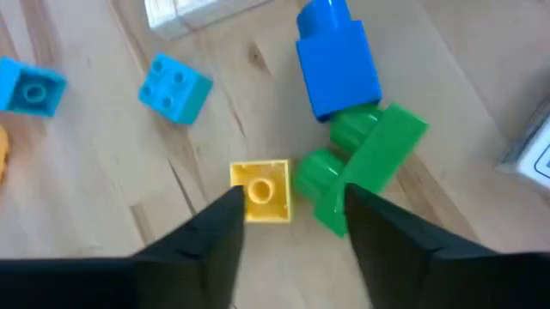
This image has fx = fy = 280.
If the arm must approach the yellow block at (262, 175) from the side without crossing over the light blue block at (174, 91) in the image, should it come from the left or right?
=> right
Suppose the picture were reflected as in a mirror. Where would the light blue block at (174, 91) sit relative to the gripper, right or left?
=> right
Would the left-right distance between the green block at (379, 134) and the yellow block at (262, 175) start shrinking if the green block at (379, 134) rolled toward the left of the picture?
=> yes
If you crop this photo from the top edge downward, is the light blue block at (174, 91) the last of the two to be cut away, compared with the yellow block at (262, 175)?
=> no
